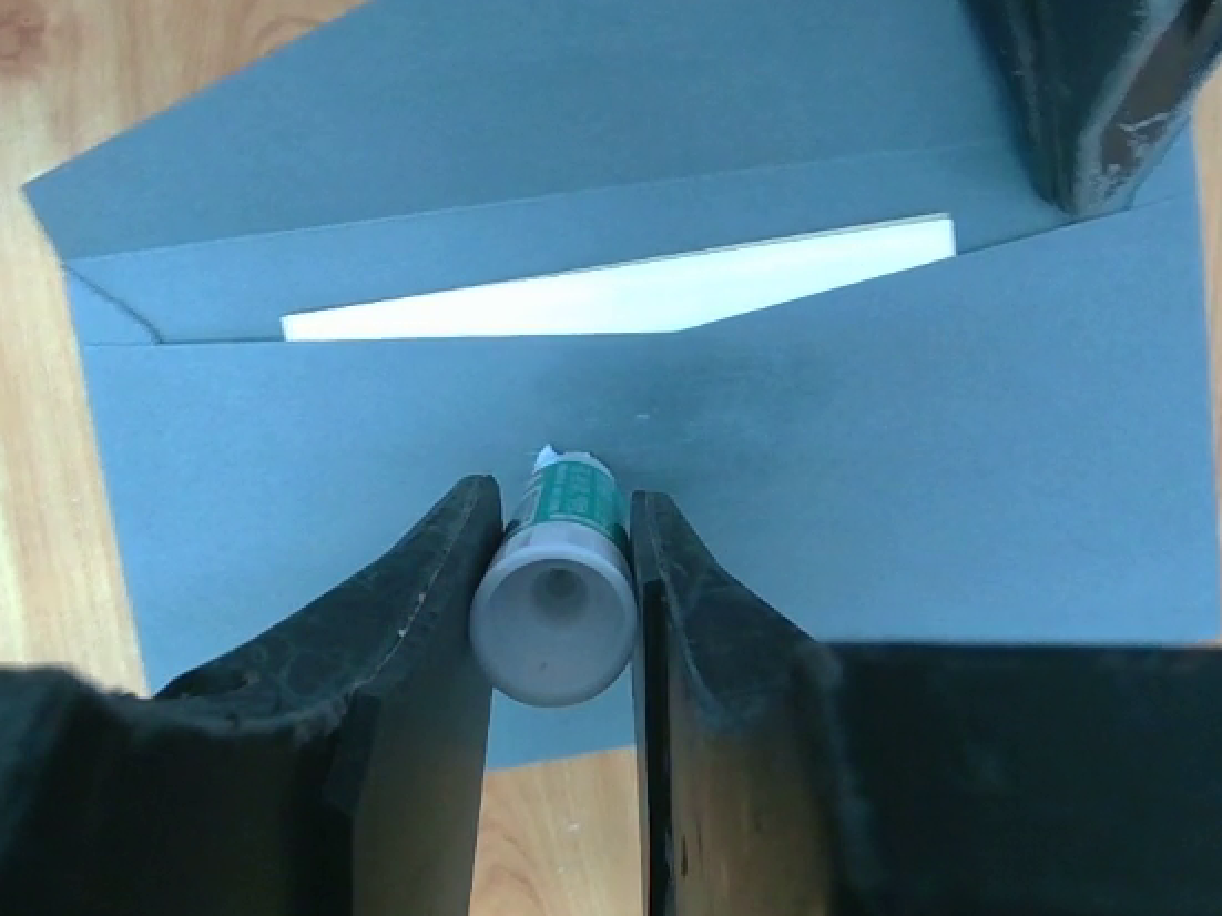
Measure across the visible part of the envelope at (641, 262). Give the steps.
Real size ~ 22.1 cm
Opposite edges: (66, 285), (1199, 241)
Apparent size = sqrt((1199 - 66)**2 + (285 - 241)**2) = 1134 px
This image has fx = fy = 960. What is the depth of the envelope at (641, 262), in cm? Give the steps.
Depth = focal length * real size / apparent size = 960 * 22.1 / 1134 = 18.7 cm
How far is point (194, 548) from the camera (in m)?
0.180
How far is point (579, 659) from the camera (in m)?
0.112
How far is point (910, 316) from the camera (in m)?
0.189
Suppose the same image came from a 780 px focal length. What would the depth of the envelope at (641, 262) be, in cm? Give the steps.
Depth = focal length * real size / apparent size = 780 * 22.1 / 1134 = 15.2 cm
